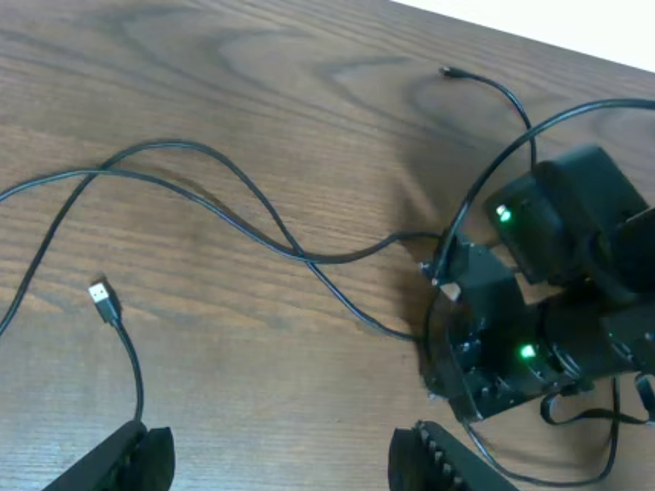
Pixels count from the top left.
1. The small plug at pixel column 101, row 292 — how far ahead of the fingertips along the approach axis?
10.4 inches
2. How far apart sideways are the gripper tips and the small plug at pixel column 101, row 292, and in what direction?
left by 5.5 inches
